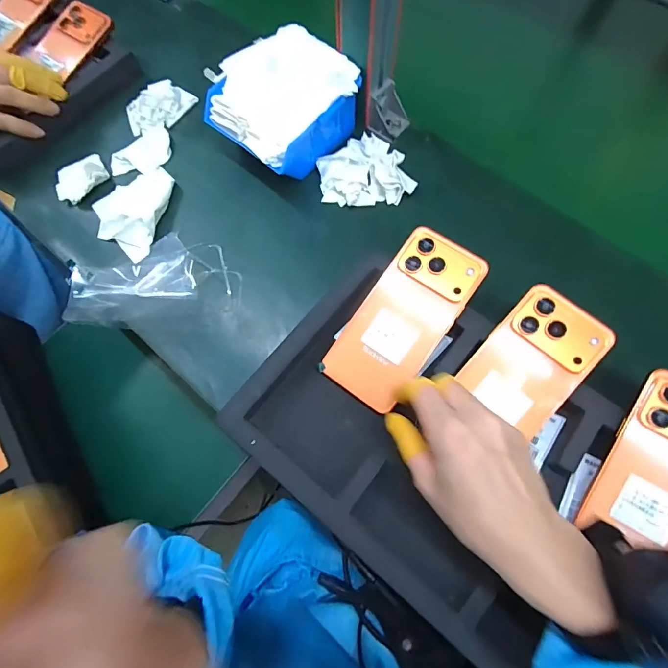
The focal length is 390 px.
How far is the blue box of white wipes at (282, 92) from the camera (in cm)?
43.2
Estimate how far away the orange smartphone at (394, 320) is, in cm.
34.7
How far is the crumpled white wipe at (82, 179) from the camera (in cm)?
45.4
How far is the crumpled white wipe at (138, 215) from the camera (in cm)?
43.8
